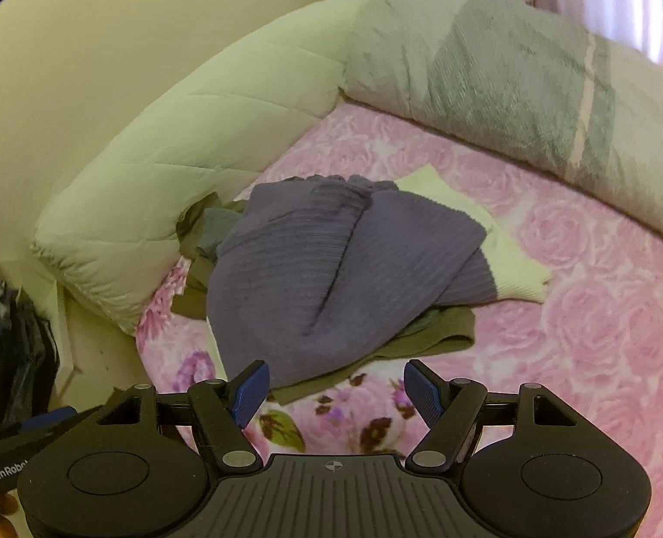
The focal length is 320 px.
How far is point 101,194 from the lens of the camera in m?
0.517

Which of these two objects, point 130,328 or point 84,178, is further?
point 130,328

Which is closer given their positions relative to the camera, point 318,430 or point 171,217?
point 318,430

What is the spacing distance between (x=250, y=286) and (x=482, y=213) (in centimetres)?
35.9

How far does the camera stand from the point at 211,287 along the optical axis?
0.426 meters

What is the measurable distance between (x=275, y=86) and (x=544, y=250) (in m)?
0.640

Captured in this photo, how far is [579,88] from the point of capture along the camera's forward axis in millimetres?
393

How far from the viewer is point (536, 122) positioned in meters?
0.423

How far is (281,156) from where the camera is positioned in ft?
2.413

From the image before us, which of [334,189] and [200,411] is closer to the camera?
[200,411]

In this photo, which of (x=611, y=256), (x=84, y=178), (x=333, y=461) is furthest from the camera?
(x=84, y=178)

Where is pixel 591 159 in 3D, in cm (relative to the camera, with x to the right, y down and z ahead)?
(41.9, -18.5, 37.4)

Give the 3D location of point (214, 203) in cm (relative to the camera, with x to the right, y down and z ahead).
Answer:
(-25.2, -14.3, 65.5)

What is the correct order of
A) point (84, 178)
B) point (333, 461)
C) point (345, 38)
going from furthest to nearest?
point (345, 38) → point (84, 178) → point (333, 461)

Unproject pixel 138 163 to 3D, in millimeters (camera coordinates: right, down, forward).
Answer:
(-389, -217, 542)

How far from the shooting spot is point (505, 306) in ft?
1.268

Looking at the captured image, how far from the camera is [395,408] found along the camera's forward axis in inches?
14.26

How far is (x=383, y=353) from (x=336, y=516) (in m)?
0.356

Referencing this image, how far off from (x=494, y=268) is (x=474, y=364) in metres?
0.127

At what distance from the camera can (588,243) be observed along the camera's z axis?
0.380 m

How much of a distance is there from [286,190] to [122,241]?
387 millimetres

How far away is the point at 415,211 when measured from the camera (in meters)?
0.445

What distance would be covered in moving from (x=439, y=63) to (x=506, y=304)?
481mm
